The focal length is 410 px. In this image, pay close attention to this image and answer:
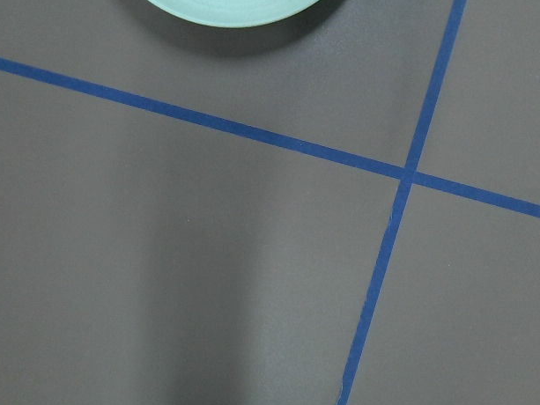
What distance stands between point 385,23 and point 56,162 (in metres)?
0.297

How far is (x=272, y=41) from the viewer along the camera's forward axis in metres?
0.333

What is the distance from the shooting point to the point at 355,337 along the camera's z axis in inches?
13.55

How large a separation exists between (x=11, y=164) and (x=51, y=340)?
0.511ft

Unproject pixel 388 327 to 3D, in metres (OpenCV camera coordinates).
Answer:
(0.100, 0.106, 0.343)

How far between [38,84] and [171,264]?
189 millimetres

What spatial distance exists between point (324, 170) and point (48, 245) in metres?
0.244

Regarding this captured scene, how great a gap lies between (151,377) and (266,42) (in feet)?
0.986

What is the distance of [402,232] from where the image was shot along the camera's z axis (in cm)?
33.8

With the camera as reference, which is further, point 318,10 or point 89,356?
point 89,356

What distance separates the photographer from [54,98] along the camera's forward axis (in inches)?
13.49

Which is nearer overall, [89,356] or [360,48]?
[360,48]

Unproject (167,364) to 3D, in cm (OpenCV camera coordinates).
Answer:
(-8.8, 14.0, 35.1)

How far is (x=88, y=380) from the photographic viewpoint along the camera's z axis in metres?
0.354

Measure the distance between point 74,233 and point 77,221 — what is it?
11 mm

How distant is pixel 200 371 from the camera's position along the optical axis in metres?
0.351

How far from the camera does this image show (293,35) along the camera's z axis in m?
0.332

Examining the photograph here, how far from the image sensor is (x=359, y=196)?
1.108ft

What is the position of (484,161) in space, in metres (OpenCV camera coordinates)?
(0.176, -0.034, 0.332)

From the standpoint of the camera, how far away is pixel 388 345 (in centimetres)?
34.4
